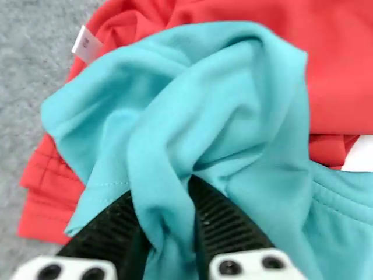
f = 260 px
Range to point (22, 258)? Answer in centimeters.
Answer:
Roughly 12.6 cm.
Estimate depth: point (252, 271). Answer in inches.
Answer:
It's about 2.8 in away.
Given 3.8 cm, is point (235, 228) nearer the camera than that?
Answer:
Nope.
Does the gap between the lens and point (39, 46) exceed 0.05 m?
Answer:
Yep.
